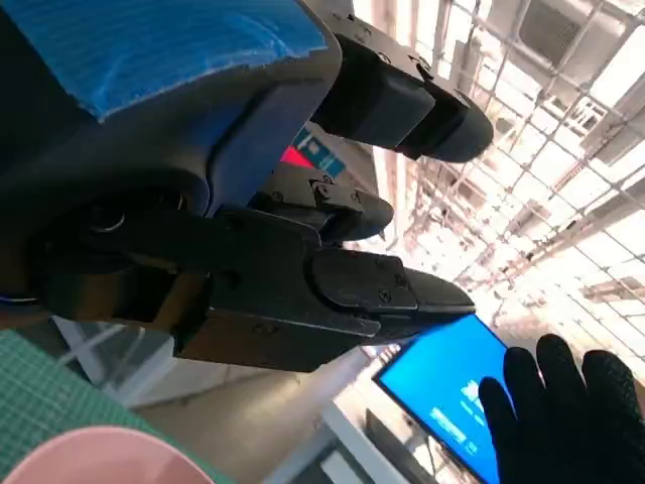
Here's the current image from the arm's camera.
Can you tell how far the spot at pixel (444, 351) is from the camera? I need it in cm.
The depth is 106.5 cm.
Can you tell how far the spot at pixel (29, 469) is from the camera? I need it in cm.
The depth is 20.0 cm.
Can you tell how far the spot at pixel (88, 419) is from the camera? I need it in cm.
The depth is 38.4 cm.
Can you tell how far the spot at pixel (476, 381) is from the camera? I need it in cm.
The depth is 105.6 cm.
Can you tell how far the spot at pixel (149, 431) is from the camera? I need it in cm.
The depth is 44.2 cm.
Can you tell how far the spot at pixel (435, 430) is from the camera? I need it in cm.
The depth is 104.3 cm.
